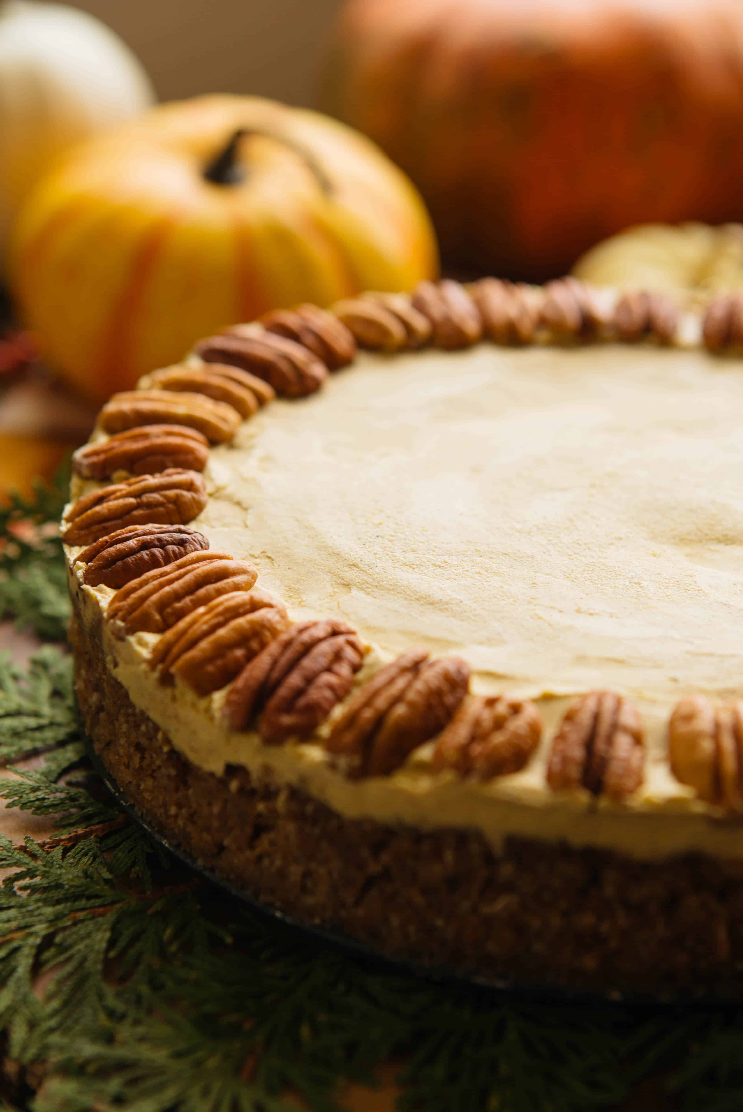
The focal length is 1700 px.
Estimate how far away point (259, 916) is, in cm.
33.7
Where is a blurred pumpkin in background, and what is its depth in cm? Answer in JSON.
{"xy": [206, 232], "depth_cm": 48.3}
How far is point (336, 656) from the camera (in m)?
0.329
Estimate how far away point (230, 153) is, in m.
0.495
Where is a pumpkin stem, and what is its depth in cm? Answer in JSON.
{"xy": [237, 172], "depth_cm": 50.0}
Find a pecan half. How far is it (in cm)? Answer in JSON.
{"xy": [178, 591], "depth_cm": 34.0}
